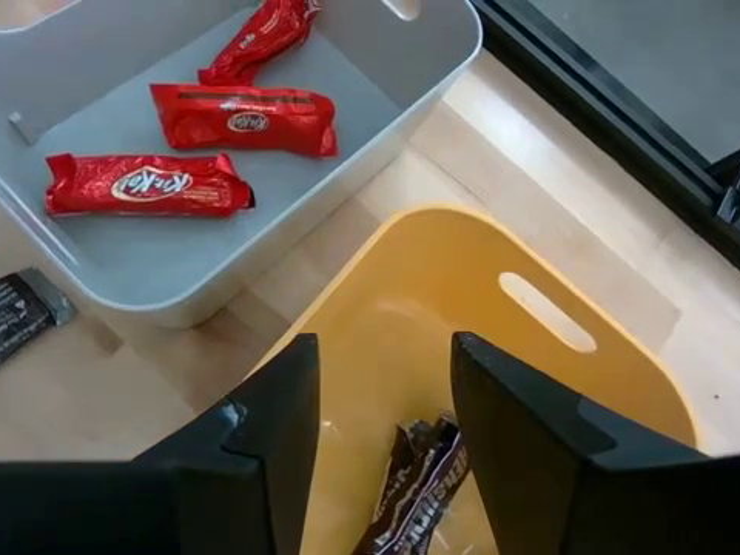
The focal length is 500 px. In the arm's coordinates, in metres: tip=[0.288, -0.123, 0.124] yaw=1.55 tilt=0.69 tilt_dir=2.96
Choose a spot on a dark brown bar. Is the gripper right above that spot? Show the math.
Dark brown bar: pixel (418, 486)
Spot straight below the gripper: (336, 402)
Offset right in the image ≈ 0.033 m
Offset up in the image ≈ -0.034 m
Image right, in the arm's axes = (cos(yaw), sin(yaw)) = (cos(1.55), sin(1.55)) = (0.021, 1.000)
Image up, in the arm's axes = (-sin(yaw), cos(yaw)) = (-1.000, 0.021)
Move = offset right · image right + offset up · image up = 0.033 · (0.021, 1.000) + (-0.034) · (-1.000, 0.021) = (0.035, 0.032) m
Target = tip + move = (0.288, -0.123) + (0.035, 0.032) = (0.323, -0.091) m
Distance to move = √(0.035² + 0.032²) = 0.047 m
Lined up (within 0.02 m)? 0.047 ≥ 0.02, so no
